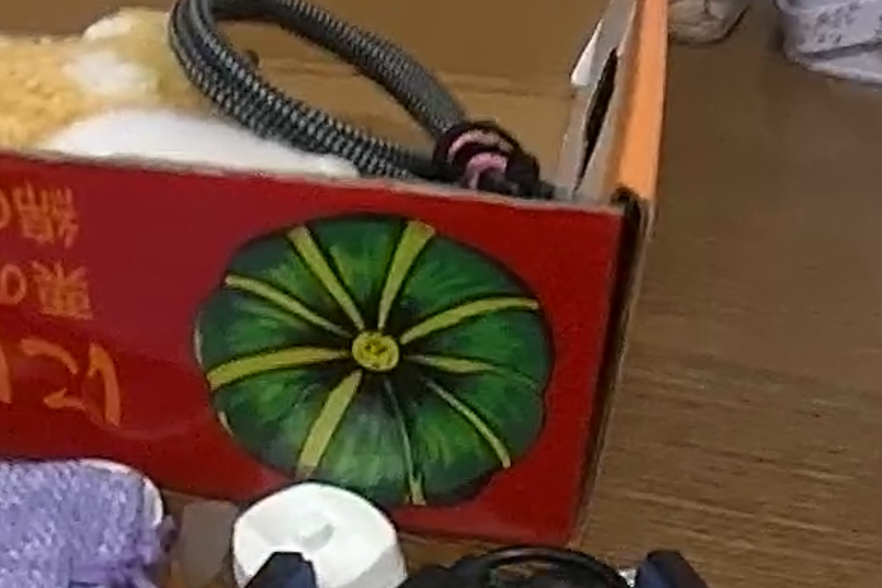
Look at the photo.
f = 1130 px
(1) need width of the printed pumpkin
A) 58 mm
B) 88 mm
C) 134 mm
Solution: A) 58 mm
